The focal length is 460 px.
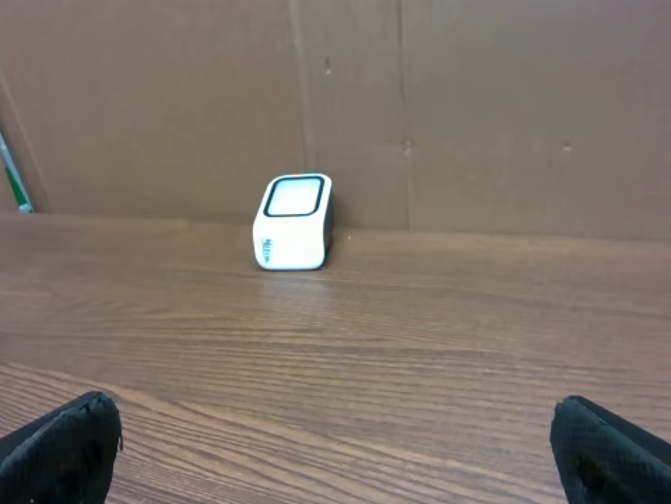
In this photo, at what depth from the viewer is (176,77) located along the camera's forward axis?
69.7 cm

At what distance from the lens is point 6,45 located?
820mm

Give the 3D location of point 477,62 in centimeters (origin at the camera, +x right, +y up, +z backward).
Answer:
(16.6, 22.1, -52.5)

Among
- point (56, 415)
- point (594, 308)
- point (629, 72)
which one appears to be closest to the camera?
point (56, 415)

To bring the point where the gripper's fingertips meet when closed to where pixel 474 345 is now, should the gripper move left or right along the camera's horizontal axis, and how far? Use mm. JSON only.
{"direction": "right", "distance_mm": 122}

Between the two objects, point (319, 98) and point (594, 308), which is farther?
point (319, 98)

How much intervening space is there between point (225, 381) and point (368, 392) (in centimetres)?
12.5

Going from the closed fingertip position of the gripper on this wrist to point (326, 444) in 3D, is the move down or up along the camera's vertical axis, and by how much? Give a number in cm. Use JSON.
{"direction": "down", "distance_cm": 10.1}

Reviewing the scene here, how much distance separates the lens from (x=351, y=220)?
2.237 feet

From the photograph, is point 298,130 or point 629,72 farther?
point 298,130

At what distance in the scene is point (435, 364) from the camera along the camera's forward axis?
382 millimetres

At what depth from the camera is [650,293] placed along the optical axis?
0.441 m

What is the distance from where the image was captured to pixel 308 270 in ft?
1.851

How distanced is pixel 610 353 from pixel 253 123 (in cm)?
54.0

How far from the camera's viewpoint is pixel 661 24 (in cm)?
44.8

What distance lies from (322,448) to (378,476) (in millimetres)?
45

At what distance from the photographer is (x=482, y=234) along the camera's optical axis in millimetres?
604

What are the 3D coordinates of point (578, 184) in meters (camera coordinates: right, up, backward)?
(0.293, 0.082, -0.542)

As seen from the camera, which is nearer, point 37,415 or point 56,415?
point 56,415

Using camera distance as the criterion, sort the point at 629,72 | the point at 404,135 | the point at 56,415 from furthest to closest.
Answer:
the point at 404,135, the point at 629,72, the point at 56,415

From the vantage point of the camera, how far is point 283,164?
688mm

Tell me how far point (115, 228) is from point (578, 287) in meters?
0.716

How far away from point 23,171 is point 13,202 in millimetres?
104

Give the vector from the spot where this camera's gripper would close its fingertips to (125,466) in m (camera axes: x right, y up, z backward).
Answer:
(-0.149, -0.117, -0.225)

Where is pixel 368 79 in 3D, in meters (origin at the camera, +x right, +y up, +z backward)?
(0.042, 0.222, -0.581)

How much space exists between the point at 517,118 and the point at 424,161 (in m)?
0.125

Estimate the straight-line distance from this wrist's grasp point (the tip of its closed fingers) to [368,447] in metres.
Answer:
0.241
